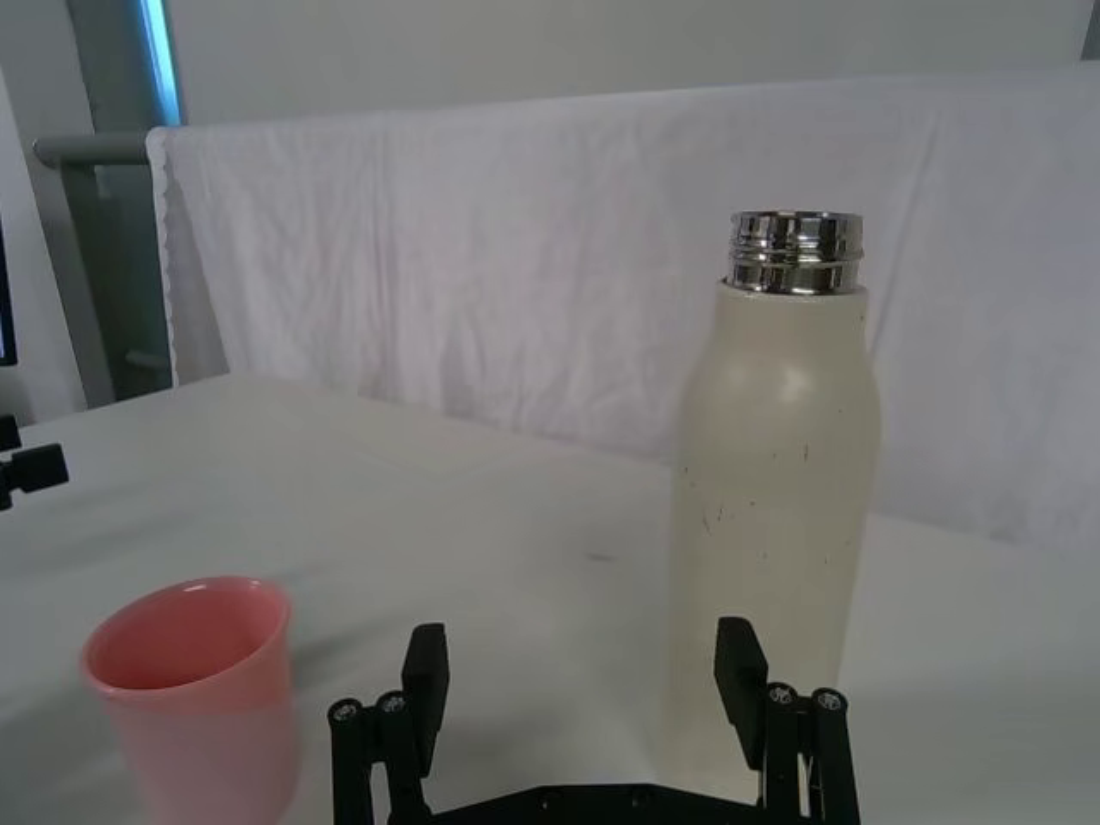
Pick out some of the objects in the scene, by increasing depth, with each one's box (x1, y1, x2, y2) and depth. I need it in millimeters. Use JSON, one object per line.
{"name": "cream metal bottle", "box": [660, 213, 880, 798], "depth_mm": 200}
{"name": "pink plastic cup", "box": [81, 578, 299, 825], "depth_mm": 266}
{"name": "white cloth", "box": [150, 65, 1100, 548], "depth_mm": 663}
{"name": "white cloth", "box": [0, 74, 84, 425], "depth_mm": 1244}

